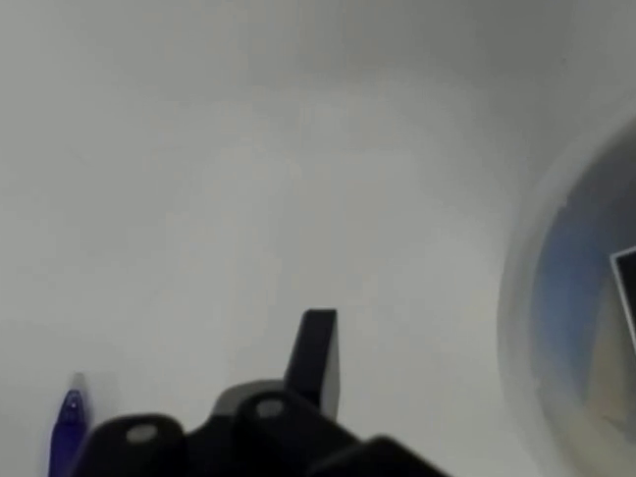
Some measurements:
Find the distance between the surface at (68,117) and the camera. 24.7 centimeters
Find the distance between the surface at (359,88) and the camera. 23.3 centimeters
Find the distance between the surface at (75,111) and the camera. 24.6 centimeters
